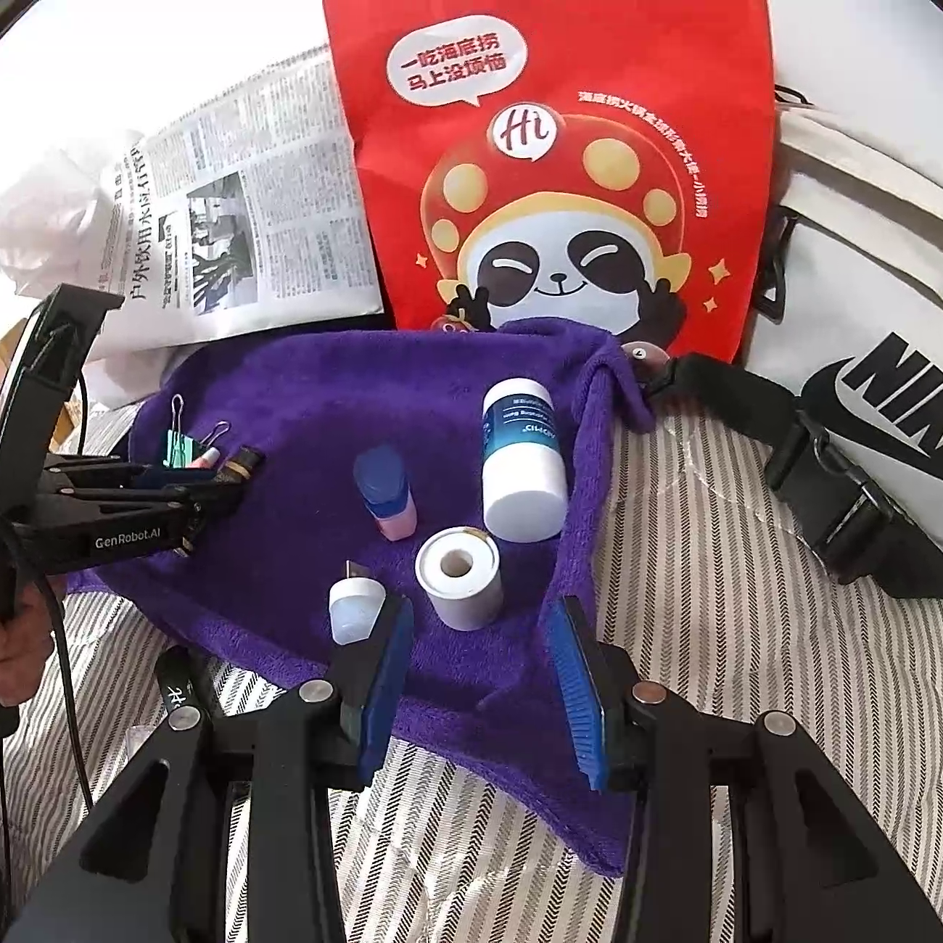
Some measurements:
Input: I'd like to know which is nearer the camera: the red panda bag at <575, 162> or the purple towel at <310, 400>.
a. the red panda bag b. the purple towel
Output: a
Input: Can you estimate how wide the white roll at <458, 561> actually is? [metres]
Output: 0.03m.
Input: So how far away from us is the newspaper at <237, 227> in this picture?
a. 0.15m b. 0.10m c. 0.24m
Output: c
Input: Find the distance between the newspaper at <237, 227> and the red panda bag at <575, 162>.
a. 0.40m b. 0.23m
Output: b
